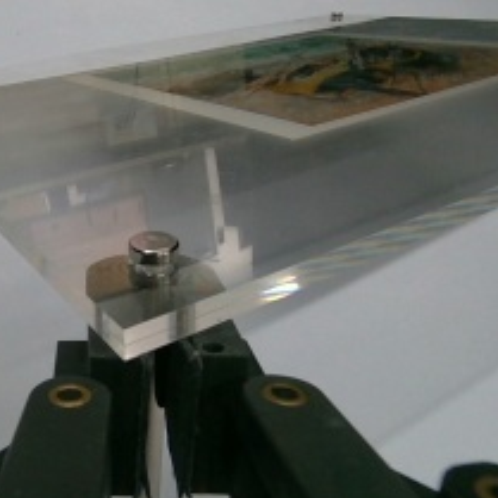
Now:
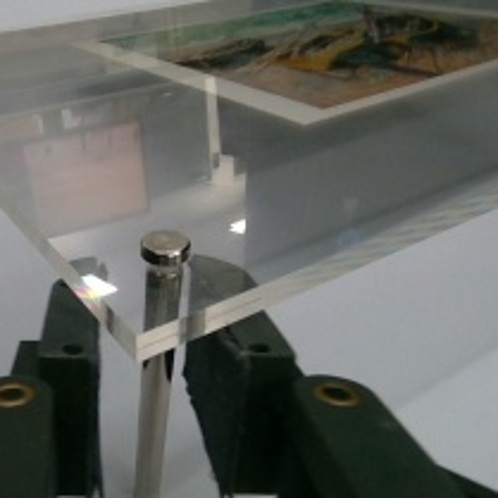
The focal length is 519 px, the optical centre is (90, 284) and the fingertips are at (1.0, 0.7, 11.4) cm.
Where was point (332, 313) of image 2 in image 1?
[322, 347]
